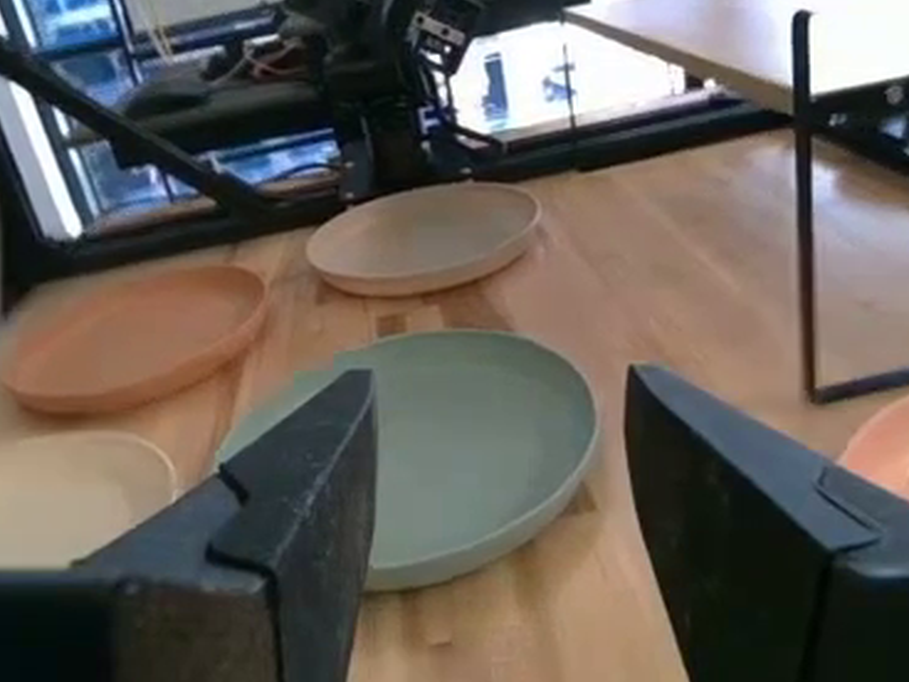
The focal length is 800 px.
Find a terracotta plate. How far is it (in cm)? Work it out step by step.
Pixel: (151, 332)
Opposite edges: (14, 393), (264, 287)
Size in the image = sqrt((264 - 14)^2 + (393 - 287)^2) = 272 px
Physical size ≈ 18.2 cm
Distance = focal length * physical size / size in the image = 800 * 18.2 / 272 = 53.5 cm
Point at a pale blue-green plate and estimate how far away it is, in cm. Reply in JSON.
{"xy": [480, 396], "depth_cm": 42.9}
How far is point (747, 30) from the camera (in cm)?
45.5
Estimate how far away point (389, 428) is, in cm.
42.0
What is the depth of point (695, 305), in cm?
48.0
